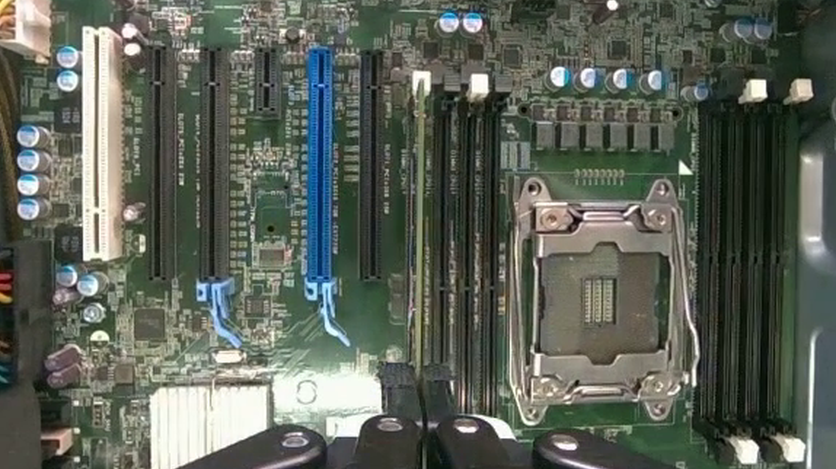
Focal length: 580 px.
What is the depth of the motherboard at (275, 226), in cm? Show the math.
Real size: about 27.3 cm
Endpoints: (27, 225), (699, 228)
Size in the image = sqrt((699 - 27)^2 + (228 - 225)^2) = 672 px
Distance = focal length * real size / size in the image = 580 * 27.3 / 672 = 23.6 cm
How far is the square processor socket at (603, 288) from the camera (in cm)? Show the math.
Real size: about 8.3 cm
Endpoints: (603, 201), (603, 401)
Size in the image = 401 - 201 = 200 px
Distance = focal length * real size / size in the image = 580 * 8.3 / 200 = 24.1 cm
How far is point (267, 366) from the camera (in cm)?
22.8
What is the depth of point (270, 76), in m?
0.218
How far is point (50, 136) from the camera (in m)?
0.219
